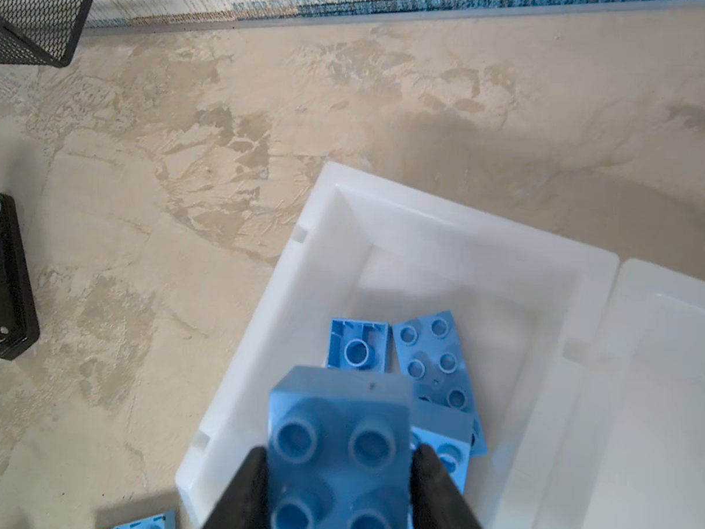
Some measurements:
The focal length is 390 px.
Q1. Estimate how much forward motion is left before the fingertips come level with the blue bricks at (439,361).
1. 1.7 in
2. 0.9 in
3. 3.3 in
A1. 3

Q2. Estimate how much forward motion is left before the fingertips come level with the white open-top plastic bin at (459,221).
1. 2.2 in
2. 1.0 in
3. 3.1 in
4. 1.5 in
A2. 3

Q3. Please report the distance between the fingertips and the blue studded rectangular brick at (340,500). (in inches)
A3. 0.5 in

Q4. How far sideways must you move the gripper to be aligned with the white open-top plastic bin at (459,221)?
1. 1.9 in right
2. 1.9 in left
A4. 1

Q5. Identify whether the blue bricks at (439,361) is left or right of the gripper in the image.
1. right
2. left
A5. 1

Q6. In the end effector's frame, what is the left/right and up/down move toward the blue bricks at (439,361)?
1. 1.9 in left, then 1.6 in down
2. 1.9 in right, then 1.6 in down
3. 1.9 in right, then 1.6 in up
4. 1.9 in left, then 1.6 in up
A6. 2

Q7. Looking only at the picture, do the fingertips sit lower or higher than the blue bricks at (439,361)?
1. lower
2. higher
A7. 1

